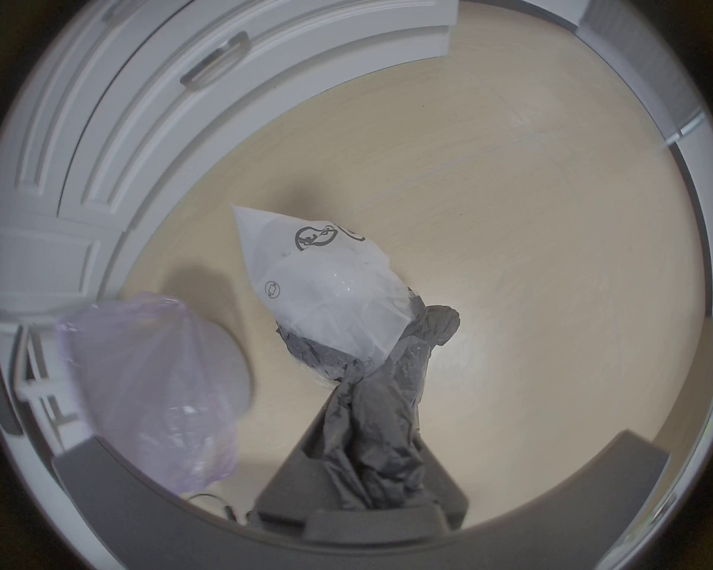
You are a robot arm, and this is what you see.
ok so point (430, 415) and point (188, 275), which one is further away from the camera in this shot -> Point (188, 275).
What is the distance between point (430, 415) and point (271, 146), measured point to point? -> 49.3 centimetres.
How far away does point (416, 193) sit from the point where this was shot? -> 23.2 centimetres.
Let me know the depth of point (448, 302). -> 22.3 centimetres.
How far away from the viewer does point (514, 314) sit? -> 20.7 centimetres.
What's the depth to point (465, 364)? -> 21.8 centimetres.
